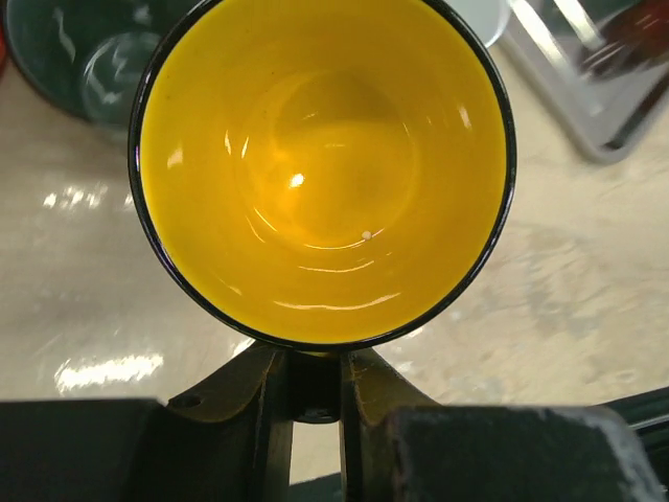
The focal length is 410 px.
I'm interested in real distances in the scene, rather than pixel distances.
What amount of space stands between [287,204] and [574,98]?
35.3 centimetres

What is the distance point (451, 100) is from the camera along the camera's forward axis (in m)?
0.11

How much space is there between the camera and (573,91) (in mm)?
368

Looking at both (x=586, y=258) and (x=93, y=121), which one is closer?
(x=93, y=121)

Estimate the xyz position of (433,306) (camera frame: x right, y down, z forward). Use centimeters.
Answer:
(2.3, 1.3, 10.0)

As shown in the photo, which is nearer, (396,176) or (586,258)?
(396,176)

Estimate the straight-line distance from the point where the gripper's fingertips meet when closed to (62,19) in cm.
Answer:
19.9

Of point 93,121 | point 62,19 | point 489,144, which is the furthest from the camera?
point 93,121

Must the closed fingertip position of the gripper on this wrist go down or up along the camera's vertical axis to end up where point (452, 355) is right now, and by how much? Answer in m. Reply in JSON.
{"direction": "down", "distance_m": 0.060}

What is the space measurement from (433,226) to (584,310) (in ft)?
1.10

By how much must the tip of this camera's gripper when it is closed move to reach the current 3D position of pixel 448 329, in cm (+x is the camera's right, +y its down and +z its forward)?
(9.8, 3.8, 19.1)

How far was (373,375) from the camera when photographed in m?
0.09

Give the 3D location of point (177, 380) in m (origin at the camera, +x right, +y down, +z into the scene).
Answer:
(-0.113, 0.087, 0.280)

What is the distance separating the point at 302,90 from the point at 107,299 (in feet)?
0.71

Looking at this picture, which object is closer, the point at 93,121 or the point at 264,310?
the point at 264,310

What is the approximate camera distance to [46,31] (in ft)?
0.63

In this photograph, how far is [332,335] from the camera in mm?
103

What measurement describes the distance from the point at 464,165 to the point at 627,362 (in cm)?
39.9

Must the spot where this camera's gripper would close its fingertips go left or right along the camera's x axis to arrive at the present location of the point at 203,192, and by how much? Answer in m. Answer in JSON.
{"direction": "left", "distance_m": 0.031}

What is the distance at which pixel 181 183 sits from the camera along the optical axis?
10.9 centimetres

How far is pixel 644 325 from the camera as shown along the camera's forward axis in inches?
15.81

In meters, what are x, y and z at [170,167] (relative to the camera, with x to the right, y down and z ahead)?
(-0.044, -0.023, 0.106)

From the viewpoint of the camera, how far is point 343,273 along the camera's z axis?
12.4cm

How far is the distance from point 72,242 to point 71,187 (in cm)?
3.5

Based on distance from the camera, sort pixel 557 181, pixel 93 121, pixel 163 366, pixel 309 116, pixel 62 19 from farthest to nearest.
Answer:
1. pixel 557 181
2. pixel 163 366
3. pixel 93 121
4. pixel 62 19
5. pixel 309 116

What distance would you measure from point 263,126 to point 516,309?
0.30 metres

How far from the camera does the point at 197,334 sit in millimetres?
283
